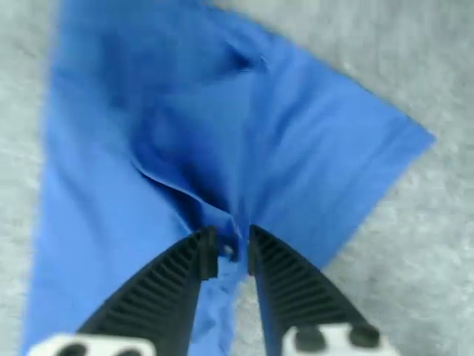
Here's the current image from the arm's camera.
The picture puts the point at column 205, row 273 at a depth of 12.0 centimeters.
In this image, the depth of the shirt at column 311, row 148 is roughly 18.9 centimeters.
Measured from the camera, the point at column 217, row 78 is 18.2 centimeters away.
In this image, the depth of the point at column 392, row 200 is roughly 19.4 centimeters.
The picture puts the point at column 334, row 158 at a depth of 19.0 centimeters.
The distance from the shirt at column 311, row 148 to the point at column 414, row 221 is 7.5 centimeters.
The point at column 400, row 205 is at a depth of 19.4 centimeters.
The actual distance between the point at column 205, row 273 and the point at column 217, row 78 is close to 10.8 centimeters.
